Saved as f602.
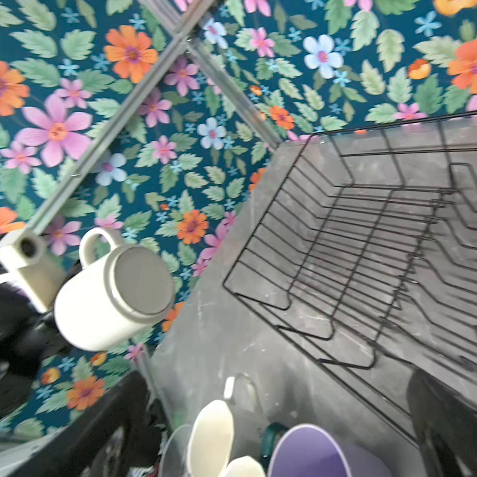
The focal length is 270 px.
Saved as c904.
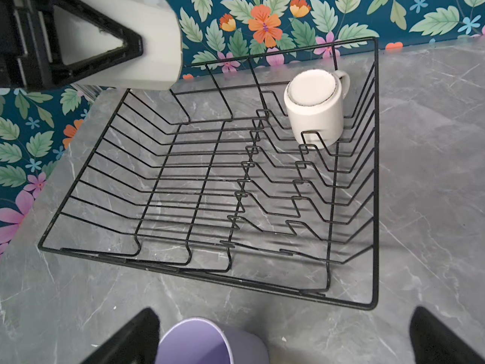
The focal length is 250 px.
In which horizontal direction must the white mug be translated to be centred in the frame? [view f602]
Right
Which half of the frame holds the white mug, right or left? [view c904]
Right
